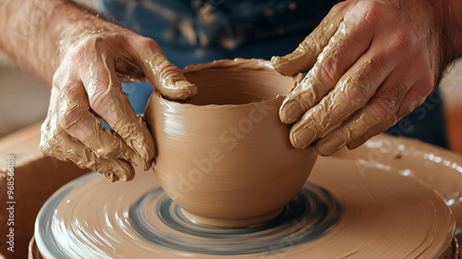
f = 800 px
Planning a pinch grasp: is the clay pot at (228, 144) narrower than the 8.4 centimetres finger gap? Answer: no
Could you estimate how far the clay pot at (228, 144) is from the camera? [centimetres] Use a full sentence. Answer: The depth of the clay pot at (228, 144) is 54.3 centimetres.
